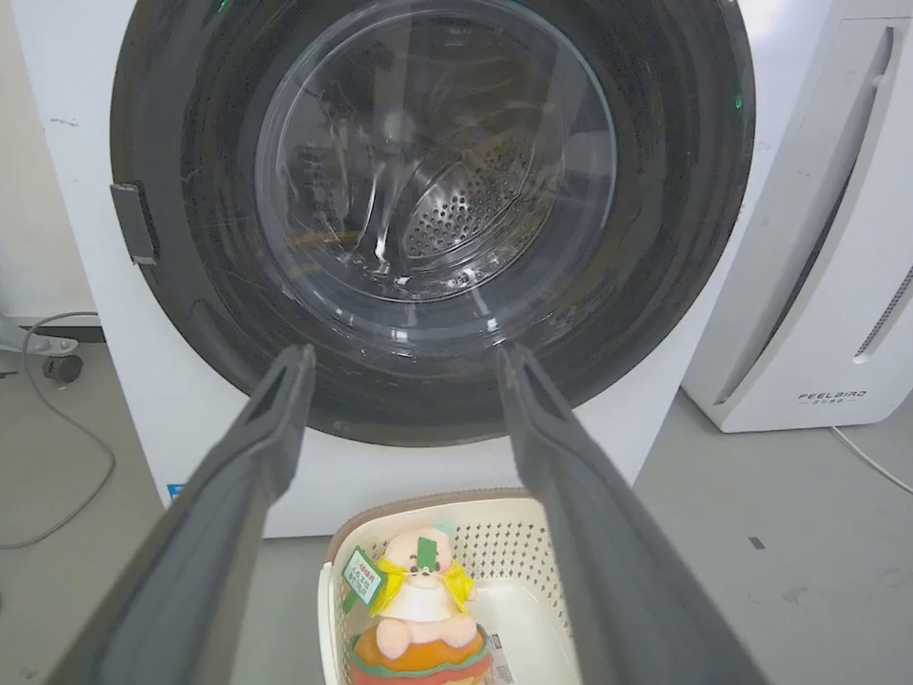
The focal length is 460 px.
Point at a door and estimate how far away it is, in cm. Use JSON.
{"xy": [667, 239], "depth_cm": 38.7}
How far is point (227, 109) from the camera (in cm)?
34.1
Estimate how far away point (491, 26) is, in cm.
34.6
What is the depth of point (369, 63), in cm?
35.6
